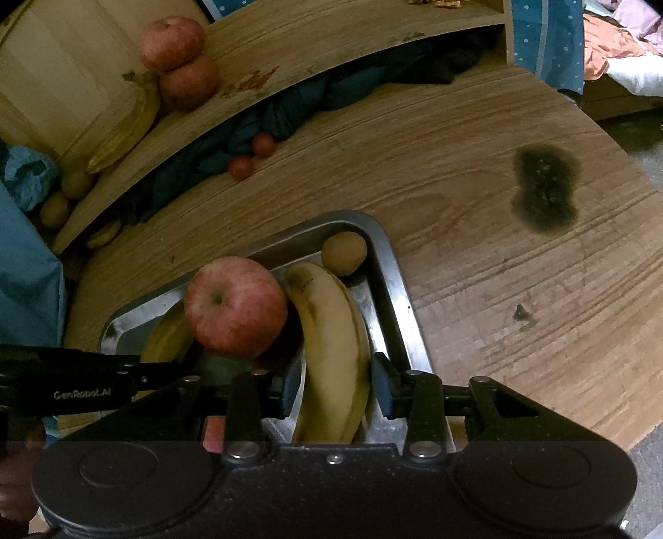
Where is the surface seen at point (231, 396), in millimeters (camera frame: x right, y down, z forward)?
(-30, 32, 82)

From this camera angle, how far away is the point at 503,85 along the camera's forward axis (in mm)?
237

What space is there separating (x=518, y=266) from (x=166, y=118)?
0.40 m

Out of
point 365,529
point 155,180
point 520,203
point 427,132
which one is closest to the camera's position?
point 365,529

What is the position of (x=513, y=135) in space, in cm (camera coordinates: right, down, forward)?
(15.1, -12.8, 20.9)

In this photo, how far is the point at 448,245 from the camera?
0.631 ft

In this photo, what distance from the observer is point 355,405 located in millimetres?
150

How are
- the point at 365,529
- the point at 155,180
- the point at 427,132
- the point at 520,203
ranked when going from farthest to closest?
the point at 155,180 > the point at 427,132 > the point at 520,203 > the point at 365,529

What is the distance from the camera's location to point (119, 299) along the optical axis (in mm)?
295

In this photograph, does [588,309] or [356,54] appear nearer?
[588,309]

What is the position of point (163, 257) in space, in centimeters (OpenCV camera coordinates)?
(-18.1, -3.0, 29.1)

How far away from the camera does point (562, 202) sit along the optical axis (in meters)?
0.17

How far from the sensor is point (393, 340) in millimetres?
175

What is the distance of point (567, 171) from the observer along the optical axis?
7.05 inches

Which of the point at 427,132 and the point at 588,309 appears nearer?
the point at 588,309

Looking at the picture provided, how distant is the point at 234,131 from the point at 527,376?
331 mm

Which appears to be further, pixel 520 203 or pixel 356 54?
pixel 356 54

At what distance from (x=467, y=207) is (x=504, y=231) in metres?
0.03

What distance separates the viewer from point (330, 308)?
16.7 centimetres

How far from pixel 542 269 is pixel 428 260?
7.6 centimetres

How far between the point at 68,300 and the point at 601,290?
0.61 meters

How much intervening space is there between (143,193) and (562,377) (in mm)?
431

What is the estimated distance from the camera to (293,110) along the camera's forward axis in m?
0.28
